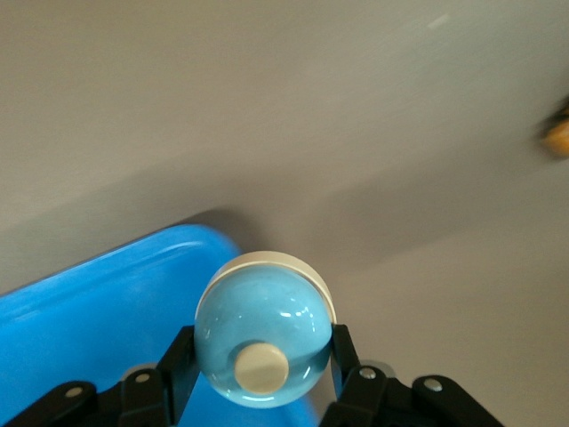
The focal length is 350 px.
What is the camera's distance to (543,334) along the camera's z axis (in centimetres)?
28.3

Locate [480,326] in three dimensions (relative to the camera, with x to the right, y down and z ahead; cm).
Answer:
(15.9, 9.2, 28.0)

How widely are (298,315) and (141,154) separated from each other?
18.1 centimetres

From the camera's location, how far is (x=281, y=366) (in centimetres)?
12.1

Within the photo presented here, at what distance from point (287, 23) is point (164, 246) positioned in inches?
6.68

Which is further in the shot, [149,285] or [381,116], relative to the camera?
[149,285]

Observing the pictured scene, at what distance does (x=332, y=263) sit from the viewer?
26.7 centimetres

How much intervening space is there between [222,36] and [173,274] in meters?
0.175

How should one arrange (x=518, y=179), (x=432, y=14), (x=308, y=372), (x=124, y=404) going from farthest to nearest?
(x=518, y=179) > (x=432, y=14) > (x=308, y=372) > (x=124, y=404)

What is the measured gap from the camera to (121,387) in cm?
11.3

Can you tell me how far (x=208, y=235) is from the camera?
0.230 m

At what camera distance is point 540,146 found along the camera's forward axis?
247 mm

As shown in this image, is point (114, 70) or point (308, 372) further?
point (114, 70)

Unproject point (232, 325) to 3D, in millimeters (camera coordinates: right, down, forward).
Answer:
(-20, 41, 126)

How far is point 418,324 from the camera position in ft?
0.916

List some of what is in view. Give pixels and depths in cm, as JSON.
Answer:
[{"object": "light blue bell", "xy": [264, 338], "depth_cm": 12.4}]

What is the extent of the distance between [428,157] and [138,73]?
0.699 ft

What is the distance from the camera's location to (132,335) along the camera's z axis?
27.7cm
